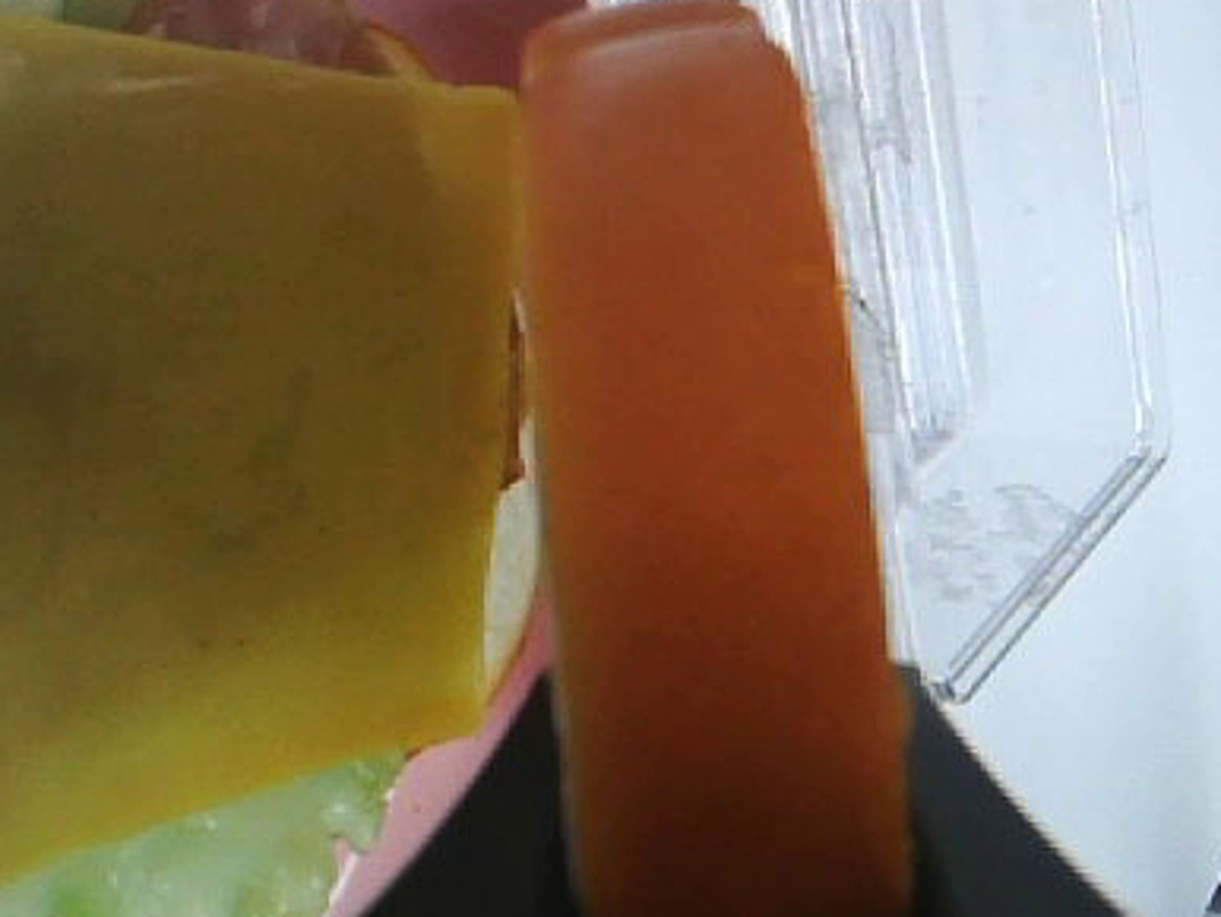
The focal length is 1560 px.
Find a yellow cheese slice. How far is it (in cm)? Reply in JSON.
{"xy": [115, 346], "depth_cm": 15.4}
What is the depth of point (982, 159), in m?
0.401
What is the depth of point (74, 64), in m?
0.152
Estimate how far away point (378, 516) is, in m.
0.180
